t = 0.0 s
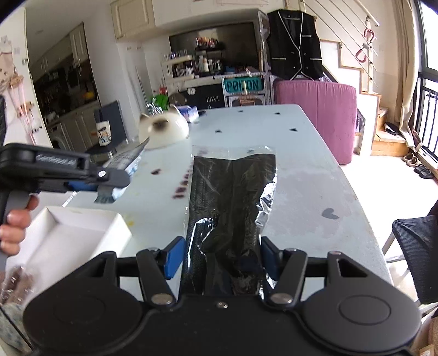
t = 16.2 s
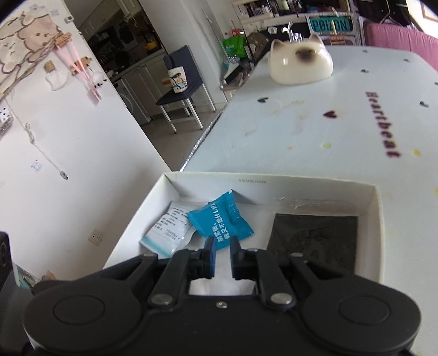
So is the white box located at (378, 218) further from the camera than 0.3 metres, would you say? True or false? False
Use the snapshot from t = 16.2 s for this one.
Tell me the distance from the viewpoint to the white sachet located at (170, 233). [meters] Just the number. 0.24
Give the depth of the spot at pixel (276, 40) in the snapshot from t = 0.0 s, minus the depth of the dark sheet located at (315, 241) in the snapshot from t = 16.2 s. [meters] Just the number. 1.13
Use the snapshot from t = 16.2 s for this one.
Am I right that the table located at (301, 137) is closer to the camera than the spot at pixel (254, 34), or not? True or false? True
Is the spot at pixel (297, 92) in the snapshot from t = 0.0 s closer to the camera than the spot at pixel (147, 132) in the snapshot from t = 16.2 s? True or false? True
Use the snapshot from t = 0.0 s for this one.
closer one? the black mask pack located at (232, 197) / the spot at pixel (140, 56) black mask pack located at (232, 197)
